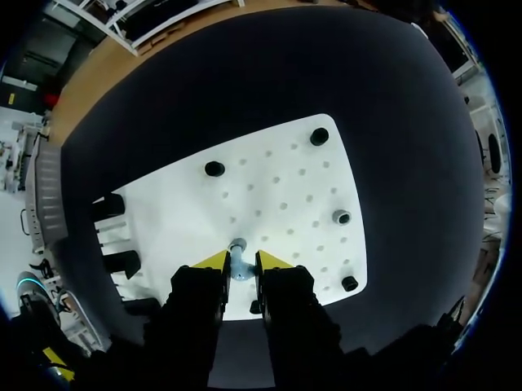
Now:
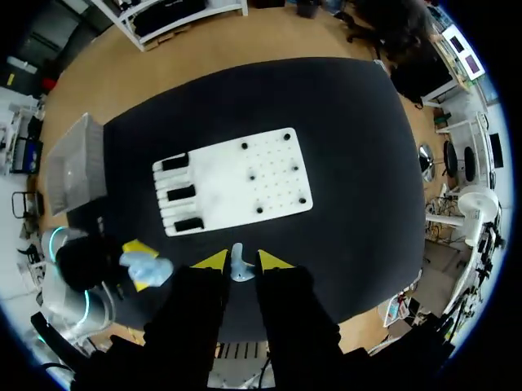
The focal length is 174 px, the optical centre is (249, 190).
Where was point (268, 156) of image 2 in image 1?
[276, 190]
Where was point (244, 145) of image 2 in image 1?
[213, 166]
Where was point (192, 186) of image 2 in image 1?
[133, 252]
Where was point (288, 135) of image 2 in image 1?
[322, 132]
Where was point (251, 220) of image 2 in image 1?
[245, 316]
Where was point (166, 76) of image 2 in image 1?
hidden
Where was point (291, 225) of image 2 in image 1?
hidden
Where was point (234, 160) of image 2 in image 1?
[197, 203]
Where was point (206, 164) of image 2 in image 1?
[149, 210]
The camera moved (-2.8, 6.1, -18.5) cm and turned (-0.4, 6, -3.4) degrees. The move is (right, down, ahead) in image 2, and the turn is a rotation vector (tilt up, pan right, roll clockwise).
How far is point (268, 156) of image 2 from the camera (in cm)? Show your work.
Match in image 1: (276, 190)
Lens distortion: small
Without the rotation = (276, 190) rotated by (0.4, -6, 3.4) degrees = (258, 190)
Disparity in y = 190 - 156 = 34 px
Pixels from centre = 190 - 190 = 0 px
Depth = (focal length · move down - pixels from centre · move ahead) / disparity = (174 · 6.1 - 0 · (-18.5)) / 34 = (1061.4 - 0) / 34 = 1061.4 / 34 = 31.2 cm
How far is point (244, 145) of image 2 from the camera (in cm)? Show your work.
Match in image 1: (213, 166)
Lens distortion: small
Without the rotation = (213, 166) rotated by (0.4, -6, 3.4) degrees = (195, 161)
Disparity in x = 195 - 244 = -49 px
Pixels from centre = 195 - 249 = -54 px
Depth = (focal length · move right - pixels from centre · move ahead) / disparity = (174 · (-2.8) - (-54) · (-18.5)) / (-49) = (-487.2 - 999) / (-49) = -1486.2 / (-49) = 30.3 cm
